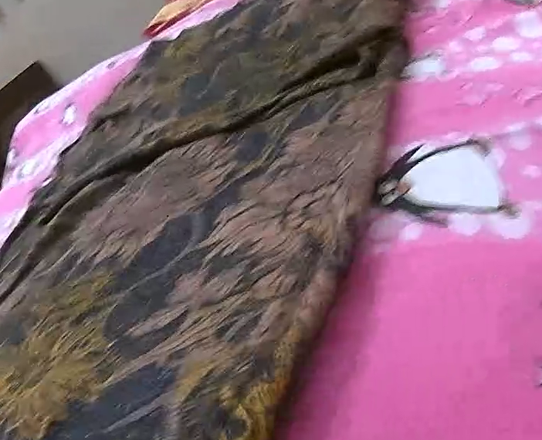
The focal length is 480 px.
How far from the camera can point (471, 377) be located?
0.347 feet

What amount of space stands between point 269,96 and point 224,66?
117mm

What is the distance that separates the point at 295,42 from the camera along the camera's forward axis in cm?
37.2

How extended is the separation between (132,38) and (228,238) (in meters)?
1.73

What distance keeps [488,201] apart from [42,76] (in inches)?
83.26

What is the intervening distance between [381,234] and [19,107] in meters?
2.01

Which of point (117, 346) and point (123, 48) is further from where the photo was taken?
point (123, 48)

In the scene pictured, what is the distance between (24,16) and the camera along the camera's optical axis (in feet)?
5.65

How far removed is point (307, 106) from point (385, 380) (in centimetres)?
19.3

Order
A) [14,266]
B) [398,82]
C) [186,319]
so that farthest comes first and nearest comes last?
1. [14,266]
2. [398,82]
3. [186,319]

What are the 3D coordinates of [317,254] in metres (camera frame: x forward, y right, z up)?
(0.160, 0.016, -0.011)

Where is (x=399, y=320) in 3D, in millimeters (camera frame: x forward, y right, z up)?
(130, 37, -27)

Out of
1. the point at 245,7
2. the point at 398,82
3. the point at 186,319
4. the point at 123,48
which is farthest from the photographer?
the point at 123,48

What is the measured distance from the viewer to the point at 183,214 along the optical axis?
25.3 cm

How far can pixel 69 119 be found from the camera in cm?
64.1

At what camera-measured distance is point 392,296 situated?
0.451ft

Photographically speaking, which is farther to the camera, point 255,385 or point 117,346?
point 117,346

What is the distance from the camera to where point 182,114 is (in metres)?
0.40

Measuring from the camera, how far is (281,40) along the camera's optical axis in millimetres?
393

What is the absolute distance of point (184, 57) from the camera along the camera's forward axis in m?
0.50

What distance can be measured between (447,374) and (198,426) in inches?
2.77

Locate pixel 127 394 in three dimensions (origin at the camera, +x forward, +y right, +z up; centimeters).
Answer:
(15.5, -5.1, -6.1)

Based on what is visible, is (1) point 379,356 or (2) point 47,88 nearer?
(1) point 379,356
